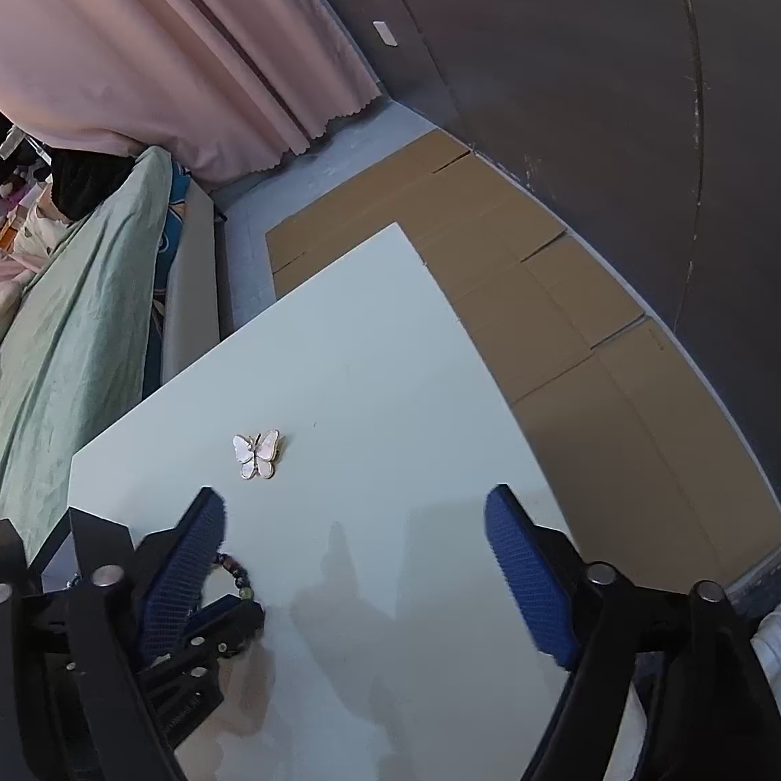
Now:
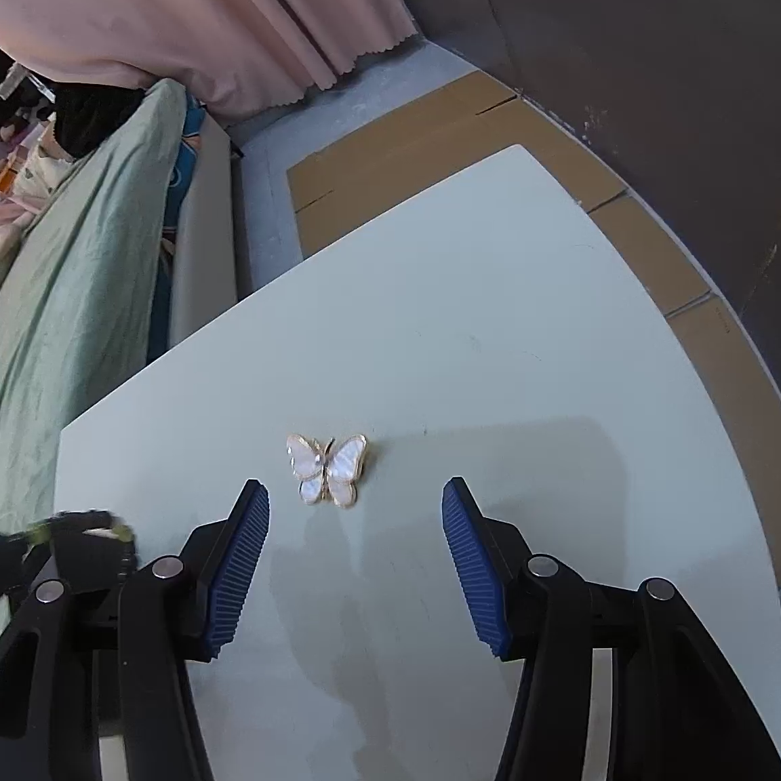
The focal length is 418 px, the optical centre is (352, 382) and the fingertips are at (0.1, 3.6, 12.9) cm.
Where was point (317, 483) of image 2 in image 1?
[250, 464]
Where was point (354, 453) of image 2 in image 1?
[271, 442]
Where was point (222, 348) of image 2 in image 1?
[197, 385]
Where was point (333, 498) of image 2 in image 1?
[260, 473]
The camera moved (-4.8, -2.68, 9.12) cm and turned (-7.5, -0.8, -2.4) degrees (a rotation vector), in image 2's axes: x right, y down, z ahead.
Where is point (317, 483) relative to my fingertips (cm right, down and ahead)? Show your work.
In image 1: (250, 464)
Lens distortion: small
Corrected for the turn = (250, 464) rotated by (7.5, 0.8, 2.4) degrees = (256, 404)
Disparity in y = 404 - 483 = -79 px
Pixels from centre = 404 - 382 = 22 px
Depth = (focal length * move down - pixels from centre * move ahead) / disparity = (418 * (-2.68) - 22 * 9.12) / (-79) = (-1120.24 - 200.64) / (-79) = -1320.88 / (-79) = 16.7 cm
Right of the camera = (x - centre x) * depth / focal length = (317 - 352) * 16.7 / 418 = -1.4 cm
Down from the camera = (y - centre y) * depth / focal length = (483 - 382) * 16.7 / 418 = 4.0 cm
Offset = (right, down, depth) - fingertips = (-1.4, 4.0, 16.7) - (0.1, 3.6, 12.9) = (-1.5, 0.4, 3.8) cm
Between the fingers? no
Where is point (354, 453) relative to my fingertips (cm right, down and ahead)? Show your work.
In image 1: (271, 442)
Lens distortion: small
Corrected for the turn = (271, 442) rotated by (7.5, 0.8, 2.4) degrees = (277, 384)
Disparity in x = 277 - 354 = -77 px
Pixels from centre = 277 - 352 = -75 px
Depth = (focal length * move right - pixels from centre * move ahead) / disparity = (418 * (-4.8) - (-75) * 9.12) / (-77) = (-2006.4 - (-684)) / (-77) = -1322.4 / (-77) = 17.2 cm
Right of the camera = (x - centre x) * depth / focal length = (354 - 352) * 17.2 / 418 = 0.1 cm
Down from the camera = (y - centre y) * depth / focal length = (453 - 382) * 17.2 / 418 = 2.9 cm
Offset = (right, down, depth) - fingertips = (0.1, 2.9, 17.2) - (0.1, 3.6, 12.9) = (0.0, -0.7, 4.3) cm
Between the fingers? no
